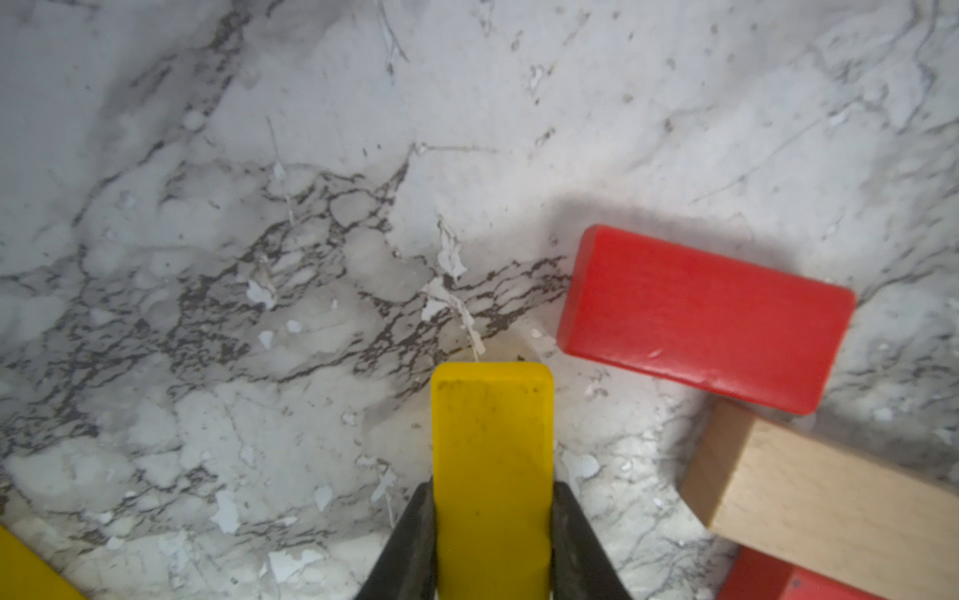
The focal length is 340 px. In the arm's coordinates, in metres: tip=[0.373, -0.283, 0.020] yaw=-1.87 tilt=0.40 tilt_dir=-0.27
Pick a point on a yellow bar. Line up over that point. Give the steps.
Yellow bar: pixel (493, 441)
Going straight down, the gripper lands at: (484, 495)
Gap right in the image ~ 0.002 m
Gap up in the image ~ 0.021 m
Image right, in the arm's axes = (cos(yaw), sin(yaw)) = (cos(-1.87), sin(-1.87)) = (-0.295, -0.956)
Image up, in the arm's axes = (-sin(yaw), cos(yaw)) = (0.956, -0.295)
Move = gap right * image right + gap up * image up = 0.002 * (-0.295, -0.956) + 0.021 * (0.956, -0.295) = (0.019, -0.008) m
New position = tip + move = (0.373, -0.283) + (0.019, -0.008) = (0.392, -0.291) m
Length of the move = sqrt(0.019**2 + (-0.008)**2) = 0.021 m
Lined up before the move (within 0.02 m)? 0.021 >= 0.02, so no
